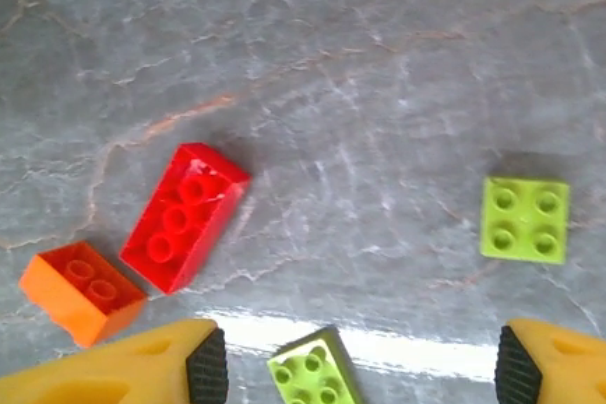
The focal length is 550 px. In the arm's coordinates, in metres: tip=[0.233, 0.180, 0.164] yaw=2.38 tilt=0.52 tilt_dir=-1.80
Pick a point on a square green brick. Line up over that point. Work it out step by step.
Square green brick: at (525, 218)
Spot straight below the gripper: (456, 214)
Offset right in the picture ≈ 0.030 m
Offset up in the picture ≈ 0.002 m
Picture right, in the arm's axes = (cos(yaw), sin(yaw)) = (cos(2.38), sin(2.38)) = (-0.724, 0.690)
Picture up, in the arm's axes = (-sin(yaw), cos(yaw)) = (-0.690, -0.724)
Move = offset right · picture right + offset up · picture up = 0.030 · (-0.724, 0.690) + 0.002 · (-0.690, -0.724) = (-0.023, 0.019) m
Target = tip + move = (0.233, 0.180) + (-0.023, 0.019) = (0.210, 0.199) m
Distance to move = √((-0.023)² + 0.019²) = 0.030 m
Already lined up (within 0.02 m)? 0.030 ≥ 0.02, so no
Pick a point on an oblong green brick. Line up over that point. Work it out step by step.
Oblong green brick: at (326, 401)
Spot straight below the gripper: (456, 214)
Offset right in the picture ≈ -0.057 m
Offset up in the picture ≈ -0.086 m
Picture right, in the arm's axes = (cos(yaw), sin(yaw)) = (cos(2.38), sin(2.38)) = (-0.724, 0.690)
Picture up, in the arm's axes = (-sin(yaw), cos(yaw)) = (-0.690, -0.724)
Move = offset right · picture right + offset up · picture up = -0.057 · (-0.724, 0.690) + (-0.086) · (-0.690, -0.724) = (0.101, 0.023) m
Target = tip + move = (0.233, 0.180) + (0.101, 0.023) = (0.334, 0.203) m
Distance to move = √(0.101² + 0.023²) = 0.104 m
Already lined up (within 0.02 m)? 0.104 ≥ 0.02, so no
